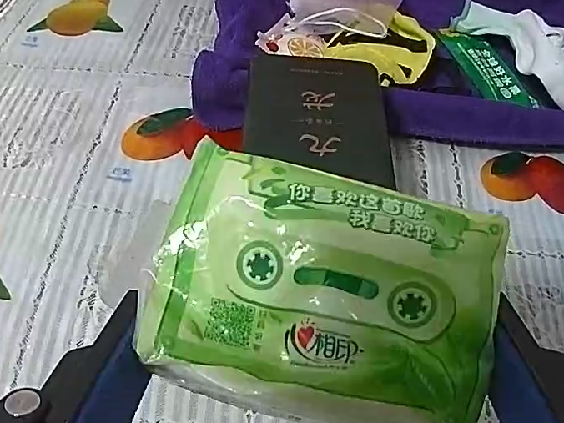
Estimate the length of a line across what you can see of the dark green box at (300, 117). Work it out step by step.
Real size ≈ 7.8 cm
Opposite edges: (244, 112), (387, 126)
Size in the image = √((387 - 244)² + (126 - 112)²) = 144 px
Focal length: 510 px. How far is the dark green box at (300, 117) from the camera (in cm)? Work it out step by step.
Distance = focal length · real size / size in the image = 510 · 7.8 / 144 = 27.6 cm
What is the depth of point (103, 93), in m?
0.353
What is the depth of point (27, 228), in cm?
27.4
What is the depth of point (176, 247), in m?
0.102
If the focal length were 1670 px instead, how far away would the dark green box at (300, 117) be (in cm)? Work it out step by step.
Distance = focal length · real size / size in the image = 1670 · 7.8 / 144 = 90.5 cm
